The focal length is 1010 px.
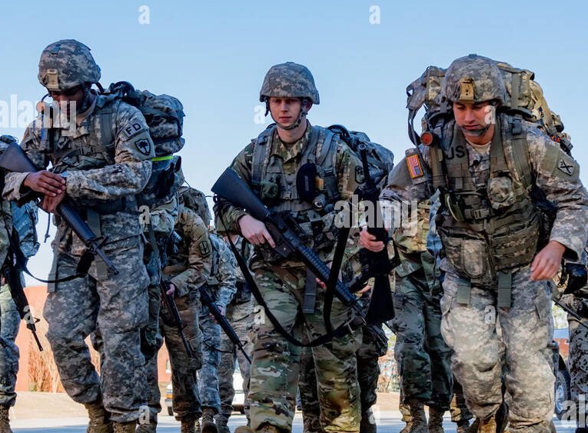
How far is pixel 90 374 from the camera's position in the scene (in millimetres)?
6236

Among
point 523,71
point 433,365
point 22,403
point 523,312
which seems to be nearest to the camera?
point 523,312

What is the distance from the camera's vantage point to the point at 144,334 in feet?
21.4

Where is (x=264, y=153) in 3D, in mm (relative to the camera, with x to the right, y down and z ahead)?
(-191, -406, 6563)

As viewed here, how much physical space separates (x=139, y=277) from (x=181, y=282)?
3306 mm

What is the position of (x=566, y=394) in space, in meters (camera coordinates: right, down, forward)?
(3.91, 2.56, 14.21)

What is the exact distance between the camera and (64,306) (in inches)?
240

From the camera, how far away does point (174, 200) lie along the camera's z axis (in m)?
8.61

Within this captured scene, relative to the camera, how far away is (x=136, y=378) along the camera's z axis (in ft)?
19.7

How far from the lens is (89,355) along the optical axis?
6220mm

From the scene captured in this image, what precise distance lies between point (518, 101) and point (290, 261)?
1975mm

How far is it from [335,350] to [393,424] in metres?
9.18

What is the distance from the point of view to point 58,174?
6.11 m

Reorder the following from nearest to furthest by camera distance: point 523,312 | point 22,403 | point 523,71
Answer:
point 523,312
point 523,71
point 22,403

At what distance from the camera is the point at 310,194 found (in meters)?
6.42

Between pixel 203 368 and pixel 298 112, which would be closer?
pixel 298 112

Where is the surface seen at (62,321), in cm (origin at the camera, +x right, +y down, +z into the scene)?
(-136, 63, 608)

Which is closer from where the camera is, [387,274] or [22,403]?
[387,274]

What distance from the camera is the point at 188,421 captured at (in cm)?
888

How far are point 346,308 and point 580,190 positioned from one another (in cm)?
166

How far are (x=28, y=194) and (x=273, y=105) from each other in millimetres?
1577

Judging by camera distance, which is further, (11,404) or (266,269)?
(11,404)

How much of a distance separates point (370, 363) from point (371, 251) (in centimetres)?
262
